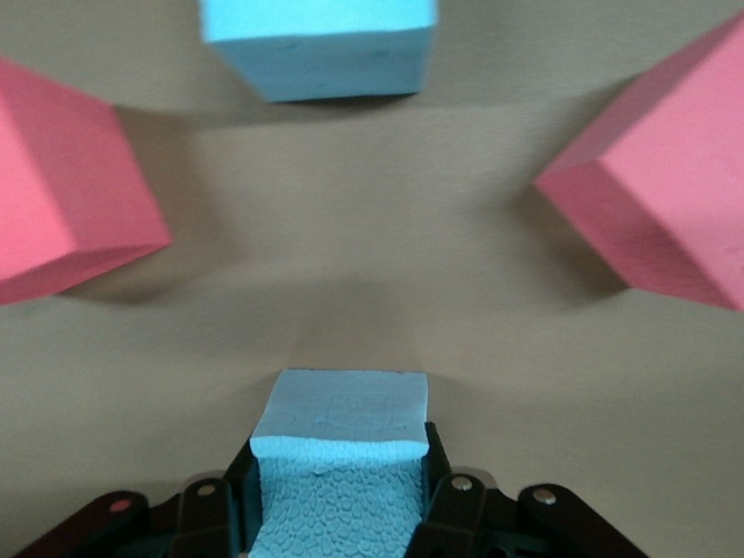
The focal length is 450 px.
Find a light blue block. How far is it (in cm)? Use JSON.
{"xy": [300, 49], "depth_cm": 12.7}
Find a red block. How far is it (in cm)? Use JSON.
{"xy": [78, 208], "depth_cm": 13.6}
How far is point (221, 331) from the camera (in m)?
0.19
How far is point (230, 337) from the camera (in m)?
0.19
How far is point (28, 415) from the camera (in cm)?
19.4
